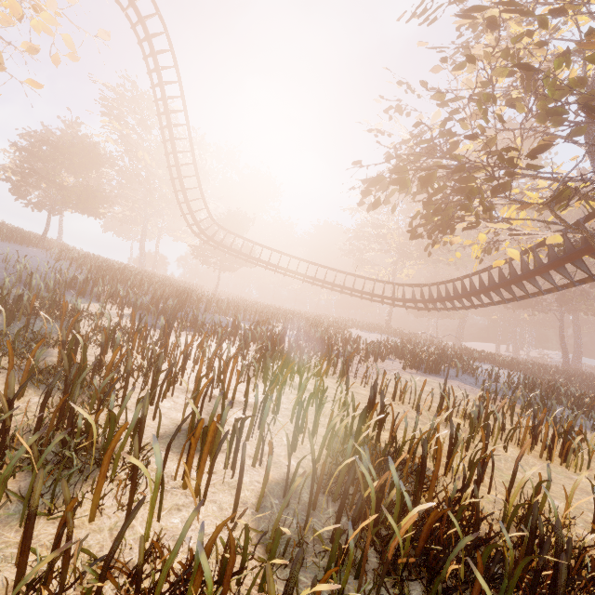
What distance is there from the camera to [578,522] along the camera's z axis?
17.1ft

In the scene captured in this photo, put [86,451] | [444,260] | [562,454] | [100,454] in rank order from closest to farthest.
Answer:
[100,454] → [86,451] → [562,454] → [444,260]

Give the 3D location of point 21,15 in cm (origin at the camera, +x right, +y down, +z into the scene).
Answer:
(-772, -790, 833)

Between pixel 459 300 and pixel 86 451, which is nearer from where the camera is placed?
pixel 86 451

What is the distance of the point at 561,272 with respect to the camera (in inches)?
478

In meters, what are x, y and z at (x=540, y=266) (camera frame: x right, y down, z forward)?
(10.33, -1.32, 12.64)

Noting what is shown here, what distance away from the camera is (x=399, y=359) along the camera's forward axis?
19453 millimetres

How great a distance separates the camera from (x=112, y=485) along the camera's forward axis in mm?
3545

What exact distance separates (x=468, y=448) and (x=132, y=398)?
7.75 meters

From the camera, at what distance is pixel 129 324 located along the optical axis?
1171cm

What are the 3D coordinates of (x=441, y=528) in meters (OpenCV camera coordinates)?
(1.81, 2.91, 3.74)

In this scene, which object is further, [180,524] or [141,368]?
[141,368]

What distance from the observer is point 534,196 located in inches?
516

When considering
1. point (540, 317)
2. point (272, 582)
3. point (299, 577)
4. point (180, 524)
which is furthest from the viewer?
point (540, 317)

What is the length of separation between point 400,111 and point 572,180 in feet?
25.5

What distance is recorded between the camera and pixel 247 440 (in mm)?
5434

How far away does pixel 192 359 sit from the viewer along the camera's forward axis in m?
9.56

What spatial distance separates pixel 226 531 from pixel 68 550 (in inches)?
62.1

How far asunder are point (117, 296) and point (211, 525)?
13.4m

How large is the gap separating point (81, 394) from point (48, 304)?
7.66 metres

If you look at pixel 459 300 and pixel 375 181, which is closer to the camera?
pixel 375 181

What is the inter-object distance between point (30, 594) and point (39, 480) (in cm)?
90

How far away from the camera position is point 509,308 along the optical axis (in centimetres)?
4672
